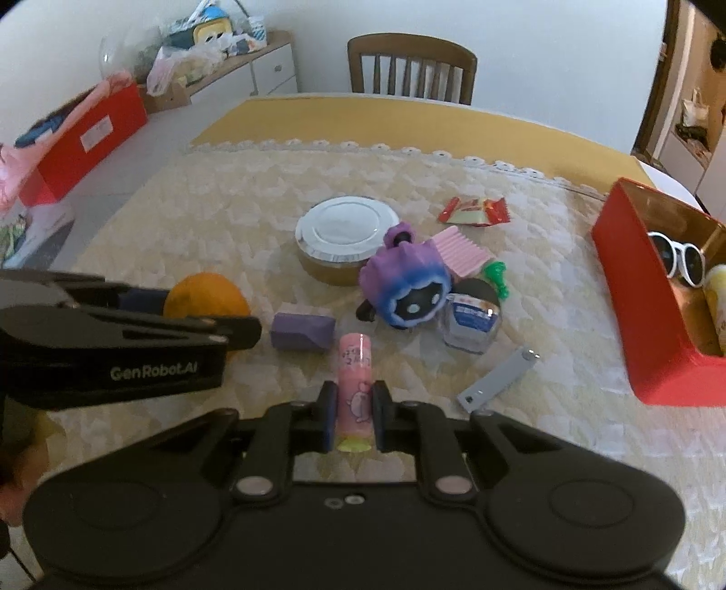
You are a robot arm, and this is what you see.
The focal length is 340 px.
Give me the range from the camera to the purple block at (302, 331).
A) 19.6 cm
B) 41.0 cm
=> A
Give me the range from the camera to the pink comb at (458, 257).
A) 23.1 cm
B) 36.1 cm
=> A
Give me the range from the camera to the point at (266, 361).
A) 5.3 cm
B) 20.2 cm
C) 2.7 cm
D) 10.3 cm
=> B
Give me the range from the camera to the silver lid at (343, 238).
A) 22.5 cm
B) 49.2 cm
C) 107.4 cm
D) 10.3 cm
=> A
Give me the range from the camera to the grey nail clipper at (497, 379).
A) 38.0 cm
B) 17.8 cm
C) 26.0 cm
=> B
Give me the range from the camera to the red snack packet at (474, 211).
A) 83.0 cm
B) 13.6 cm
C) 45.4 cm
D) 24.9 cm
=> D
